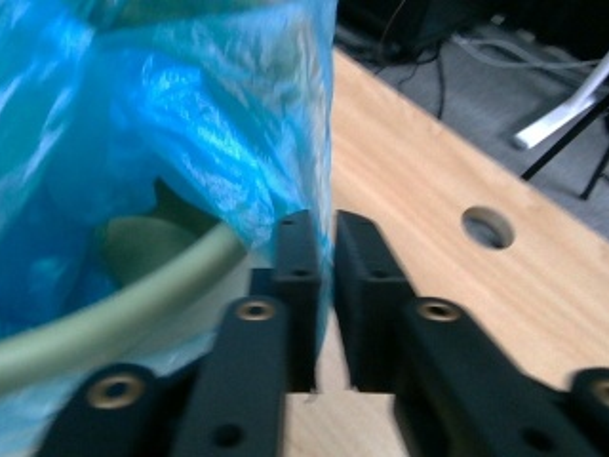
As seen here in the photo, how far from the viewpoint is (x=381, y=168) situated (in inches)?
16.47

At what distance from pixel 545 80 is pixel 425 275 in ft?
5.881

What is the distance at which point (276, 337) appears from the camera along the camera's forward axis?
0.062 m

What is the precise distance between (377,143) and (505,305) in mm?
199

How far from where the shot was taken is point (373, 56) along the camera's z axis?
1.632 metres

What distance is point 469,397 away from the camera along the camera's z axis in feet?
0.167

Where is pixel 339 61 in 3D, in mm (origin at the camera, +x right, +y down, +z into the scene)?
(44, -209, 522)

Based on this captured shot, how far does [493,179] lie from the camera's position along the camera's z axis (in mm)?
435

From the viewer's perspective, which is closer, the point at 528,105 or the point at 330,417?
the point at 330,417

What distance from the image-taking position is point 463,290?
347 mm

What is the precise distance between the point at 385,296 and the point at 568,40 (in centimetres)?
218.6

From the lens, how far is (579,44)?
177.0 centimetres

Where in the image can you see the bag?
(117, 124)

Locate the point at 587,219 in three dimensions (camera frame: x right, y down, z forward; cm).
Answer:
(85.9, -2.6, 130.3)

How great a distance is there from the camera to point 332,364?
0.293 metres

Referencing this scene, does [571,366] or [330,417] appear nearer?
[330,417]
